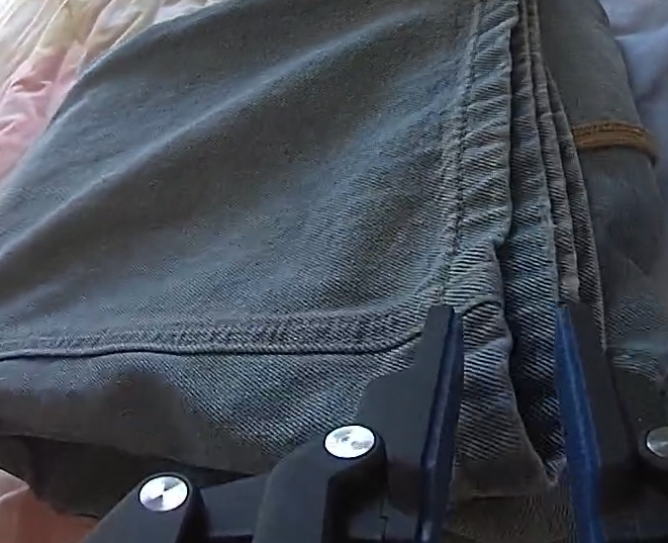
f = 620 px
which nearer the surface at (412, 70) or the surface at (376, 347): the surface at (376, 347)
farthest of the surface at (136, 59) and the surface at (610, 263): the surface at (136, 59)
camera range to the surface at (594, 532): 6.7 centimetres
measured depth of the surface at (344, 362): 15.8 centimetres
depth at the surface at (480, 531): 14.7 centimetres
